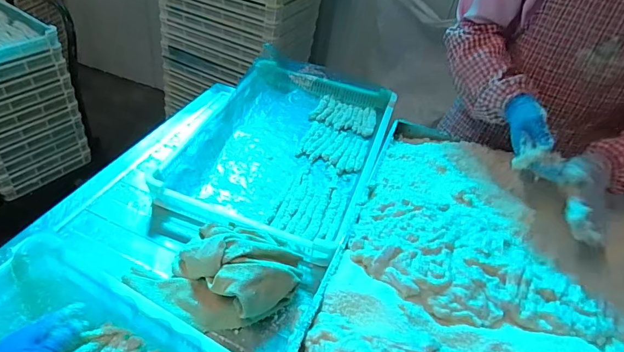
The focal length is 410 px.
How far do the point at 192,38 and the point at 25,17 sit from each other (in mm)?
649

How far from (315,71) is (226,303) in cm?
76.9

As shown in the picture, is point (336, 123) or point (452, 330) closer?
point (452, 330)

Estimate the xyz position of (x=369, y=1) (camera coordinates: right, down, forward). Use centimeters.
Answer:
(24.8, -78.0, 191.4)

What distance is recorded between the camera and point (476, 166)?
872 millimetres

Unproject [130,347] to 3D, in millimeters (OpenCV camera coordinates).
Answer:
(-226, 215, 482)

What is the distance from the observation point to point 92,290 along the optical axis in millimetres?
518

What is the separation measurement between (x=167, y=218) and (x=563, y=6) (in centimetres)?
82.3

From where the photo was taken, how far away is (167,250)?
703 mm

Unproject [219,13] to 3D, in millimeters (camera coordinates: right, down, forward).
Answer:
(-376, -651, 1645)

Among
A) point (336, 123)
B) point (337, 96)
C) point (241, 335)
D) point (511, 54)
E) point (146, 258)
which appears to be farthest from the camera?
point (337, 96)

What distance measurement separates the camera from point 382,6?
190.6cm

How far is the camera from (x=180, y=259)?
2.169 ft

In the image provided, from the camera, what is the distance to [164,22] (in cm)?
179.1

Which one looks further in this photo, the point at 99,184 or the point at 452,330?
the point at 99,184

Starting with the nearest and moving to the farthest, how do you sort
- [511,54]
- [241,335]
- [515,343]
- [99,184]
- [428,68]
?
1. [515,343]
2. [241,335]
3. [99,184]
4. [511,54]
5. [428,68]

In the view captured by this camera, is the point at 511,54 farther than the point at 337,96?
No

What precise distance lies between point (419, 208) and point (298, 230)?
213 mm

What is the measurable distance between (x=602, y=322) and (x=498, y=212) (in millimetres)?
226

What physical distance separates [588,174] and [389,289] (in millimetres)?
381

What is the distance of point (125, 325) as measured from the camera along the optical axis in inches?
19.70

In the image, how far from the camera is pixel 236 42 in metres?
1.688

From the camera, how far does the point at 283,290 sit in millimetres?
622
